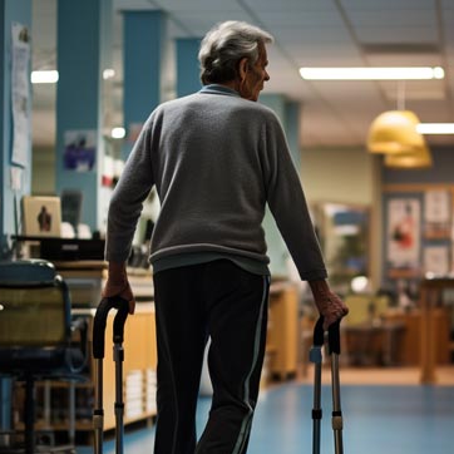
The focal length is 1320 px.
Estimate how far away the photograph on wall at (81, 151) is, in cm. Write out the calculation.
Opposite edges: (79, 129), (79, 172)
True size ≈ 28.6 cm
Apparent size = 172 − 129 = 43 px
Distance = focal length × true size / apparent size = 1320 × 28.6 / 43 = 878.0 cm
